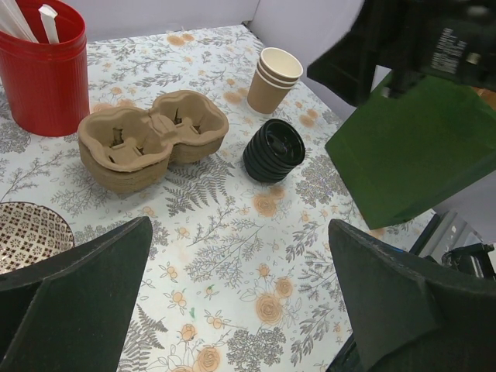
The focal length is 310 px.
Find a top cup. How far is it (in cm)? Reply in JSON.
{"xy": [280, 63], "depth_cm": 58.8}
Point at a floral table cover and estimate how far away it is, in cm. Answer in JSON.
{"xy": [240, 294], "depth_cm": 41.9}
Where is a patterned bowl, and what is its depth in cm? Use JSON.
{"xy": [35, 234], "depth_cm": 34.7}
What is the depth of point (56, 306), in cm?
7.6
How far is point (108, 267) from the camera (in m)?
0.104
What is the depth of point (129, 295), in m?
0.123
